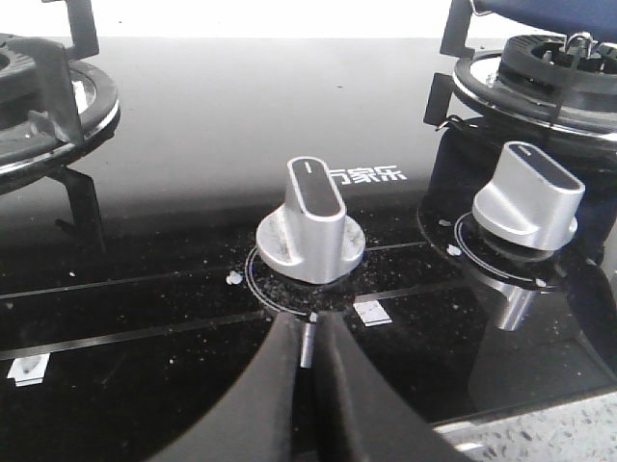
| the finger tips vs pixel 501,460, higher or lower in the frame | higher |
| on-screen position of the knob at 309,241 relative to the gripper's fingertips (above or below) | above |
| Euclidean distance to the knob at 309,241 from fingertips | 5.5 centimeters |
